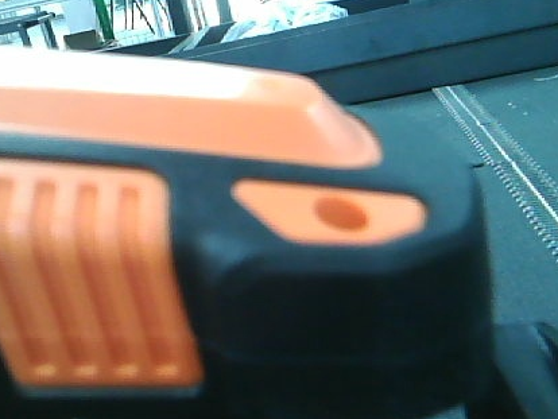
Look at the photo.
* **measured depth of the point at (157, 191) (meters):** 0.068
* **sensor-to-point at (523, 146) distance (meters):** 0.489
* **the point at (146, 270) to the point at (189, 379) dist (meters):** 0.013
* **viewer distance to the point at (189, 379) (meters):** 0.069
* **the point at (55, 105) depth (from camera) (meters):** 0.076
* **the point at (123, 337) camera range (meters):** 0.076
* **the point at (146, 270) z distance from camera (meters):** 0.064
